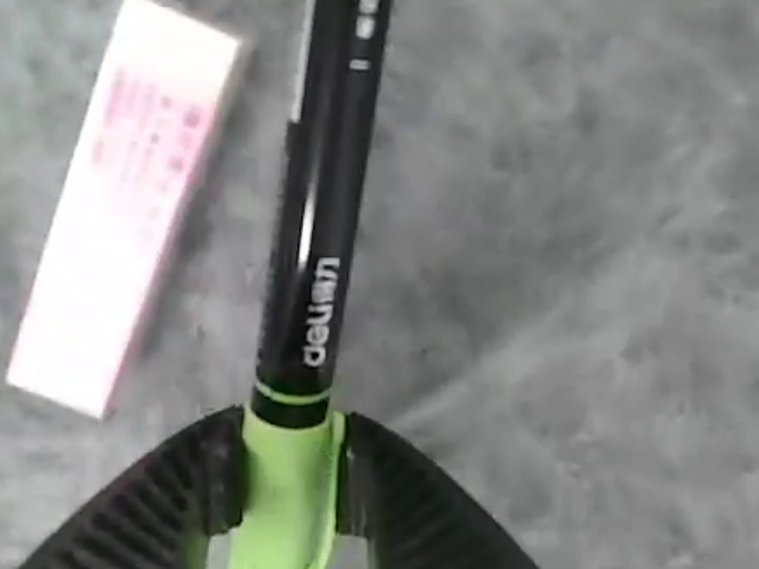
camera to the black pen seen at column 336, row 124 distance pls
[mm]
Roughly 100 mm
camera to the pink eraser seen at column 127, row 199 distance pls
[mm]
Roughly 111 mm
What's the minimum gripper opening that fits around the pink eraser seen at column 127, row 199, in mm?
Roughly 17 mm
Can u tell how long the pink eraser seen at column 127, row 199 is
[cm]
Roughly 6.0 cm
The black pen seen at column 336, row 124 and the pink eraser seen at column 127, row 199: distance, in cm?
Roughly 3.3 cm
